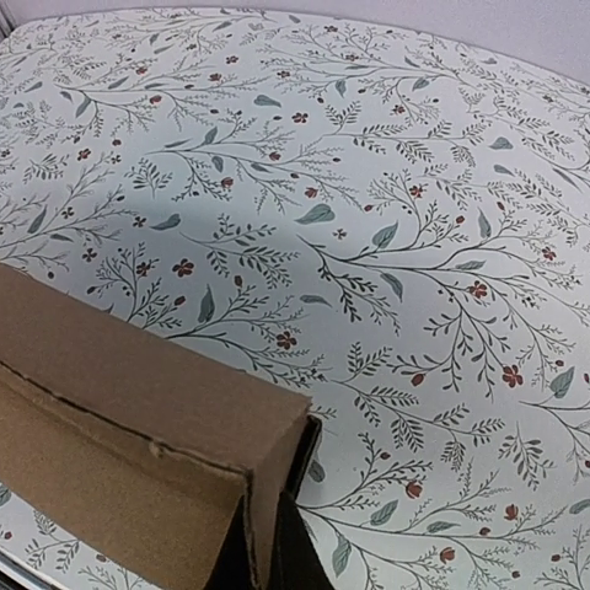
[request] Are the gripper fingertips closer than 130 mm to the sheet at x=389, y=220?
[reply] No
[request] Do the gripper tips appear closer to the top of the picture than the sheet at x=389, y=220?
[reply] No
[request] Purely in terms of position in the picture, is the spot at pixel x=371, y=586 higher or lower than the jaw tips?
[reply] Lower
